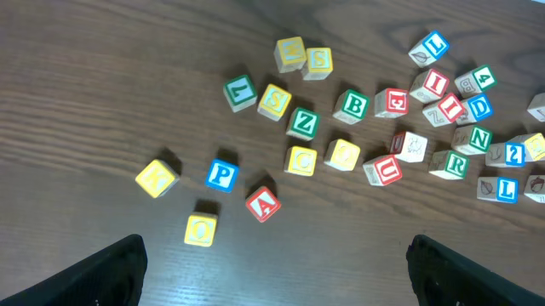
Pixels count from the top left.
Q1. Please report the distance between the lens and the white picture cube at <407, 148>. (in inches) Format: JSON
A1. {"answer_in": 13.3}

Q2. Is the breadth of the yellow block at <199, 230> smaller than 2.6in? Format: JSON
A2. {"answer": true}

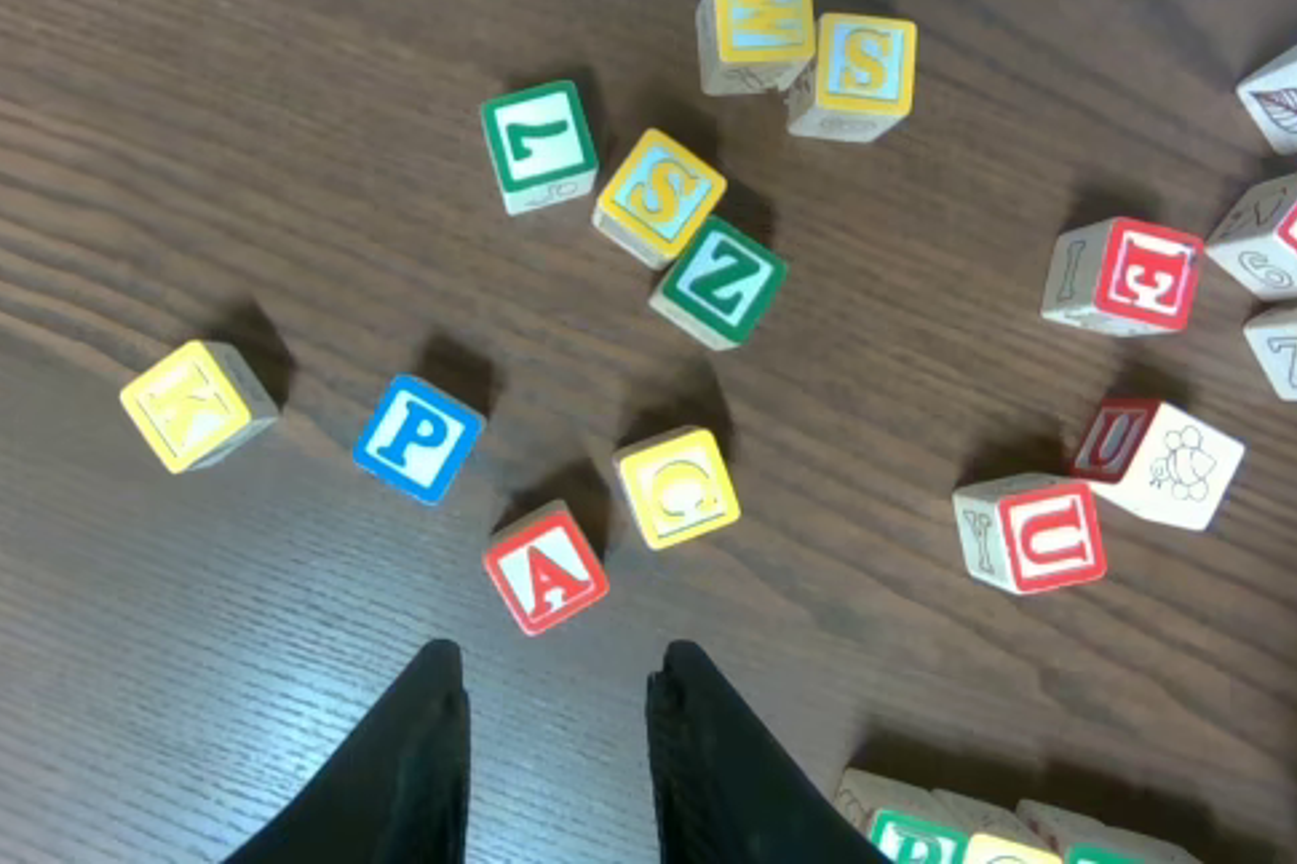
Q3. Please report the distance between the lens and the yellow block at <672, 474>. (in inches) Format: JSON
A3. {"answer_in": 10.4}

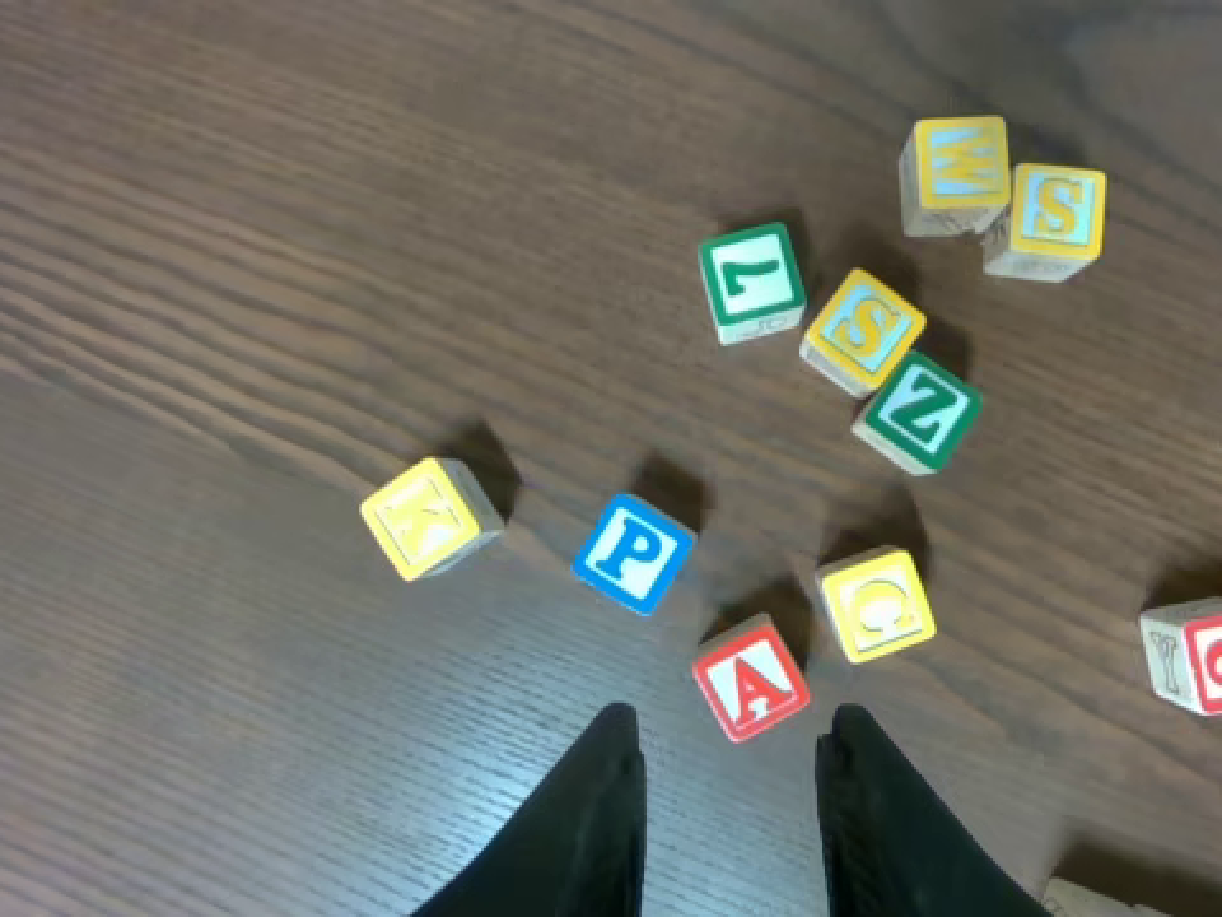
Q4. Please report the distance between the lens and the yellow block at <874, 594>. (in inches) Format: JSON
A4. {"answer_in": 10.5}

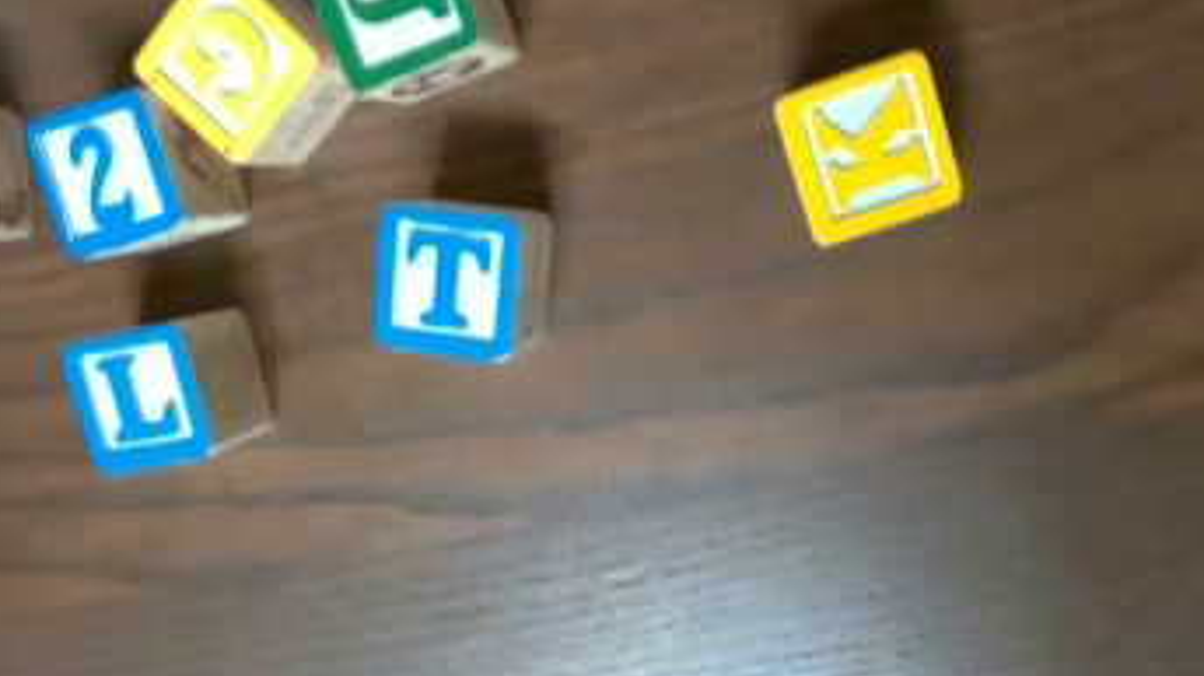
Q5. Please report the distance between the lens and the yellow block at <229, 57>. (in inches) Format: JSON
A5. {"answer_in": 9.2}

